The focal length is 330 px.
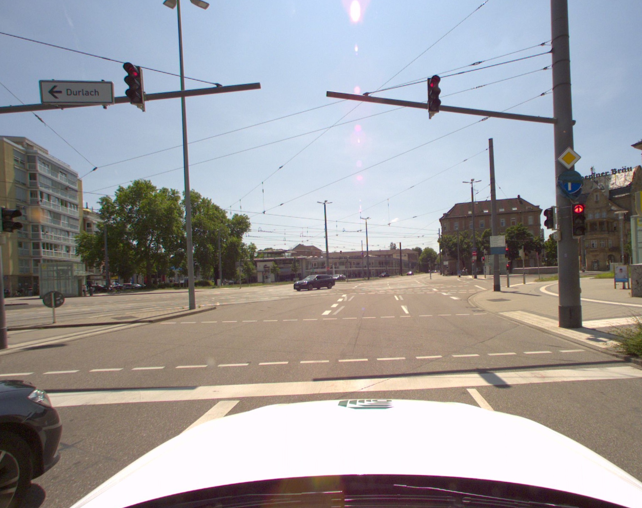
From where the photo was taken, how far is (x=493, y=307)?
519 inches

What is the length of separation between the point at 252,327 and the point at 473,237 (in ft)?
248

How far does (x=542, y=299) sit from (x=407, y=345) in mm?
10928

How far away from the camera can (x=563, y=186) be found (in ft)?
25.8

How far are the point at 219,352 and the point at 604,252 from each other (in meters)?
93.4

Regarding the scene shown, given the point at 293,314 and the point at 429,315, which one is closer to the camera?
the point at 429,315

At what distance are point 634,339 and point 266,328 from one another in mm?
8482

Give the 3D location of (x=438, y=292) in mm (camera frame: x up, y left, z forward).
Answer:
(-2703, -8411, 22439)

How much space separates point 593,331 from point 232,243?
244ft

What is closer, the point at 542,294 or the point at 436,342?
the point at 436,342

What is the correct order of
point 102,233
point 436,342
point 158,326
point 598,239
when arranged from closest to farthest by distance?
point 436,342 → point 158,326 → point 102,233 → point 598,239

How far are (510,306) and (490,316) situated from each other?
3.17 m

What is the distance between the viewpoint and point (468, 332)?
7.85 m

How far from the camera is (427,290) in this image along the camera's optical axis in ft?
80.4

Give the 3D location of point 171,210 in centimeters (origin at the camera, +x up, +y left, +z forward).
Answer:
(729, 2559, 6158)

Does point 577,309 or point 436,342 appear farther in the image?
point 577,309

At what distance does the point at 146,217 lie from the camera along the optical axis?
2405 inches

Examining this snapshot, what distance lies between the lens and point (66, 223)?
6618cm

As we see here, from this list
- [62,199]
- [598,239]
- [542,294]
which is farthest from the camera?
[598,239]

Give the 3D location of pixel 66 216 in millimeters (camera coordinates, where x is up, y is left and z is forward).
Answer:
(6430, 45186, 65983)

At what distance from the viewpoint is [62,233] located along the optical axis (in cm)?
6477

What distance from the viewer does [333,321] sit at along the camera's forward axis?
35.8 feet

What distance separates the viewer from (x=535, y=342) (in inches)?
254
